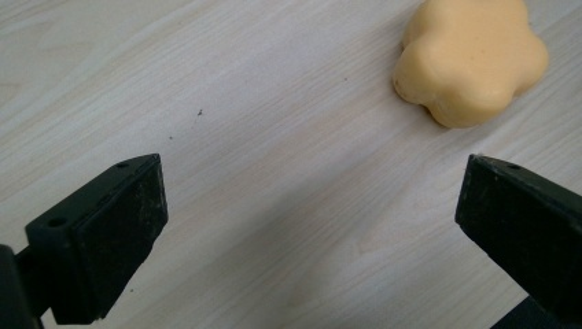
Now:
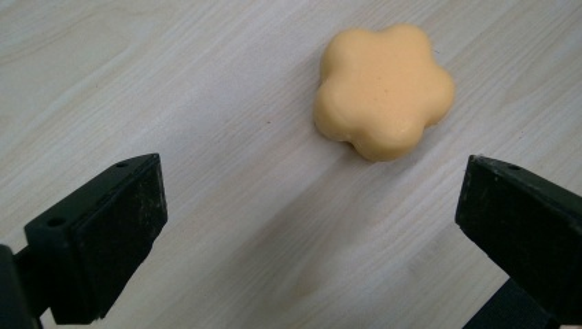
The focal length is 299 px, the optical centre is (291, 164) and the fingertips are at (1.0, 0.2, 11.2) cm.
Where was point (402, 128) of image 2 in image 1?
[495, 89]
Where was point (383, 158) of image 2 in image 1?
[466, 121]
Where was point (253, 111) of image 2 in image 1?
[332, 66]
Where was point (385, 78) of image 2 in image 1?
[482, 39]
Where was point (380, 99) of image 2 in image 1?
[476, 59]
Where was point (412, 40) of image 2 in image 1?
[512, 5]
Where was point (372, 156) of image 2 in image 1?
[453, 120]
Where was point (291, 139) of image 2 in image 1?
[366, 98]
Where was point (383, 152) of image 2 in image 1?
[469, 115]
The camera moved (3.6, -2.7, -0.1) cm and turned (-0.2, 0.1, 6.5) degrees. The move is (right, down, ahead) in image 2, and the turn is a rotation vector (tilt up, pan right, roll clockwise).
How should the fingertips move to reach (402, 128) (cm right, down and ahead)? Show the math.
In image 1: (495, 89)
Lens distortion: small
Without the rotation = (495, 89) rotated by (0.2, -0.1, -6.5) degrees = (485, 65)
Disparity in x = 485 − 402 = 83 px
Pixels from centre = 485 − 291 = 194 px
Depth = (focal length × move right − pixels from centre × move ahead) / disparity = (299 × 3.6 − 194 × (-0.1)) / 83 = (1076.4 − (-19.4)) / 83 = 1095.8 / 83 = 13.2 cm
Right of the camera = (x − centre x) × depth / focal length = (402 − 291) × 13.2 / 299 = 4.9 cm
Down from the camera = (y − centre y) × depth / focal length = (128 − 164) × 13.2 / 299 = -1.6 cm
Offset = (right, down, depth) − fingertips = (4.9, -1.6, 13.2) − (1.0, 0.2, 11.2) = (3.9, -1.8, 2.0) cm
Between the fingers? no
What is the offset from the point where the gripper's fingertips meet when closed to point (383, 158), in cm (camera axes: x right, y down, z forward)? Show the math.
In image 1: (466, 121)
Lens distortion: small
Without the rotation = (466, 121) rotated by (0.2, -0.1, -6.5) degrees = (459, 100)
Disparity in x = 459 − 383 = 76 px
Pixels from centre = 459 − 291 = 168 px
Depth = (focal length × move right − pixels from centre × move ahead) / disparity = (299 × 3.6 − 168 × (-0.1)) / 76 = (1076.4 − (-16.8)) / 76 = 1093.2 / 76 = 14.4 cm
Right of the camera = (x − centre x) × depth / focal length = (383 − 291) × 14.4 / 299 = 4.4 cm
Down from the camera = (y − centre y) × depth / focal length = (158 − 164) × 14.4 / 299 = -0.3 cm
Offset = (right, down, depth) − fingertips = (4.4, -0.3, 14.4) − (1.0, 0.2, 11.2) = (3.4, -0.5, 3.2) cm
Between the fingers? no
